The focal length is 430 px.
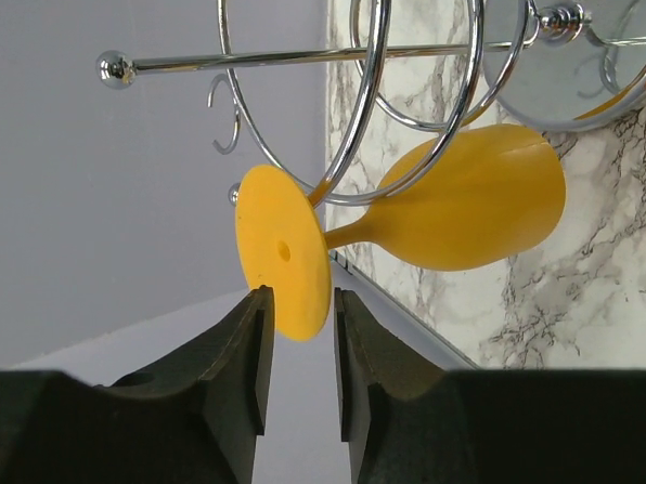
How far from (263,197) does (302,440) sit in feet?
1.15

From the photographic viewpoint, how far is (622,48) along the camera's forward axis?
27.2 centimetres

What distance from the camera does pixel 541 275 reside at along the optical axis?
370mm

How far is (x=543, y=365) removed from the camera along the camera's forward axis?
0.39m

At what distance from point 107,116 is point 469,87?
0.43 m

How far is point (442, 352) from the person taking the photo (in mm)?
521

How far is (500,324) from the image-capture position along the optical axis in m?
0.42

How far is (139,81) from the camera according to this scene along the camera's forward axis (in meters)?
0.47

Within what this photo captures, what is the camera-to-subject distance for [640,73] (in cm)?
26.8

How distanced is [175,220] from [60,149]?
0.16m

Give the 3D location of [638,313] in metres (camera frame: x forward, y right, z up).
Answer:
(0.308, 0.232, -0.053)

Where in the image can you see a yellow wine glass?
(460, 204)

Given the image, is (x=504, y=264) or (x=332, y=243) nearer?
(x=332, y=243)

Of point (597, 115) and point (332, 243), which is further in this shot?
point (597, 115)

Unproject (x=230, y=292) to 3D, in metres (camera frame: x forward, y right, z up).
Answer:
(0.666, -0.145, -0.080)

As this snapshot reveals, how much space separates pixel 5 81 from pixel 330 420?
1.567 ft

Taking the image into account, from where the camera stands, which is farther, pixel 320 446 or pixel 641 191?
pixel 320 446

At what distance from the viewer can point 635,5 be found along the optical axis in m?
0.27
